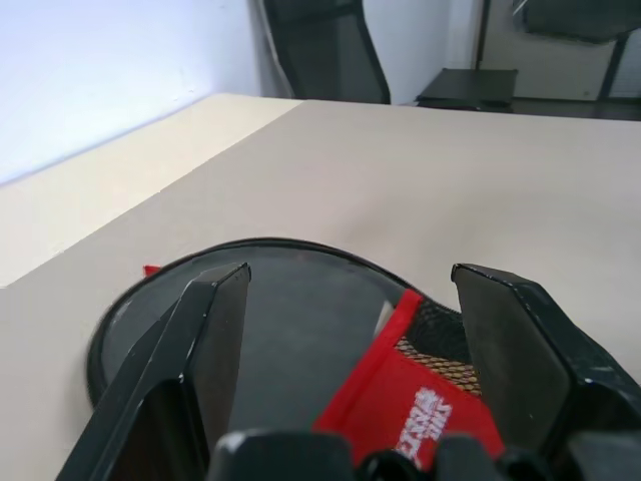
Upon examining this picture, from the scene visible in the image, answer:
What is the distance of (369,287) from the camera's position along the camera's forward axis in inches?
10.17

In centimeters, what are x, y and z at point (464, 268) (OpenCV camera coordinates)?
(3.7, 0.7, 10.0)

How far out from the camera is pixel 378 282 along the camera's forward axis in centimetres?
26.1

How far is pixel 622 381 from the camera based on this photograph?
5.9 cm

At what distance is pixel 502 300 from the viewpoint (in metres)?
0.079

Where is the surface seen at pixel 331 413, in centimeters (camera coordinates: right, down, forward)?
(0.5, 7.9, 18.0)

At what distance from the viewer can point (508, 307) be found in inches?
2.99

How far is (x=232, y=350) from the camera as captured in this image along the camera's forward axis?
82 mm

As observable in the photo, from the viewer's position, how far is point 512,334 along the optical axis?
7.4 cm

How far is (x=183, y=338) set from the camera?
0.064 metres

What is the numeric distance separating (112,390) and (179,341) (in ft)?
0.039

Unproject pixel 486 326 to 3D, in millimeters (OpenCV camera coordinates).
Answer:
(36, 19, 85)

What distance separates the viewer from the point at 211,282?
0.256 ft

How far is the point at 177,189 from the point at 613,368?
475mm
